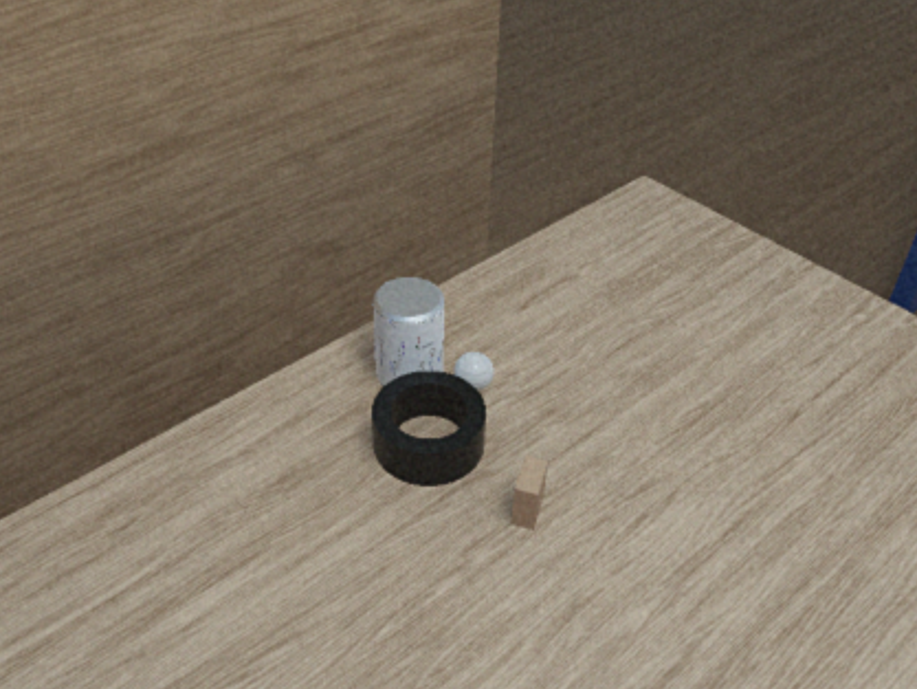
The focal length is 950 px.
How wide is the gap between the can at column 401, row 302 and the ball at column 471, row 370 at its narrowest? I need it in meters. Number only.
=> 0.014
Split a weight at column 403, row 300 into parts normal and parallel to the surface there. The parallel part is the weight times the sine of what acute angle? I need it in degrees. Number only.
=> 0
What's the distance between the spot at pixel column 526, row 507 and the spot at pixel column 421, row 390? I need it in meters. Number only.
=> 0.174
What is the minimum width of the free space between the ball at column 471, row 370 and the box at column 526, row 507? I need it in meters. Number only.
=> 0.131
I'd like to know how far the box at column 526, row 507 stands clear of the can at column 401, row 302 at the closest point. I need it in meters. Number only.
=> 0.162
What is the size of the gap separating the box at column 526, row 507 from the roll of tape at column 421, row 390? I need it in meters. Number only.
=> 0.053
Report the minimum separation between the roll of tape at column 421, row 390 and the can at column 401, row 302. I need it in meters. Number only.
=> 0.010
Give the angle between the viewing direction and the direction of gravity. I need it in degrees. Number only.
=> 48
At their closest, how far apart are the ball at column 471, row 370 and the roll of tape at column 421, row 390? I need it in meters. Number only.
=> 0.018
